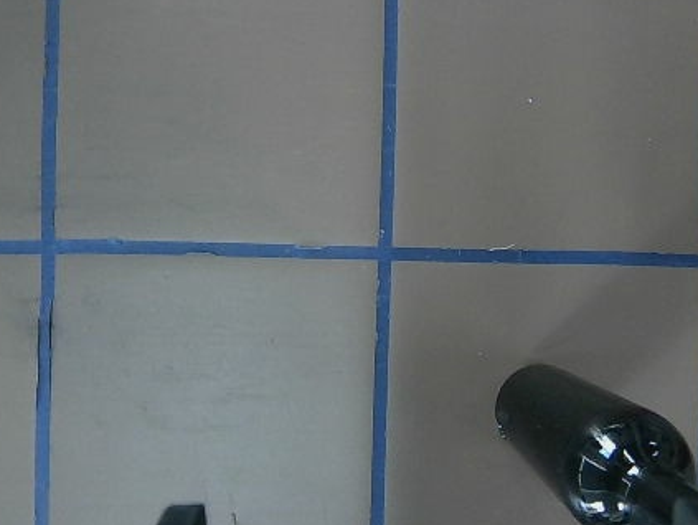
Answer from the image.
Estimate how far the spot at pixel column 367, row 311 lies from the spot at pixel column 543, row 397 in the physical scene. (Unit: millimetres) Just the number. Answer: 141
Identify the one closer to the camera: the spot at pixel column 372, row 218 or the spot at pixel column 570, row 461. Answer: spot at pixel column 570, row 461
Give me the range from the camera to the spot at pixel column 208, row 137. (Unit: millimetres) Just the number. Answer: 551
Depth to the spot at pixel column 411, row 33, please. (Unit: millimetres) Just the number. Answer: 547
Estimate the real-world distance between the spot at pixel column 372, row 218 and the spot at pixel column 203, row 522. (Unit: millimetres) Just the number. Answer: 416
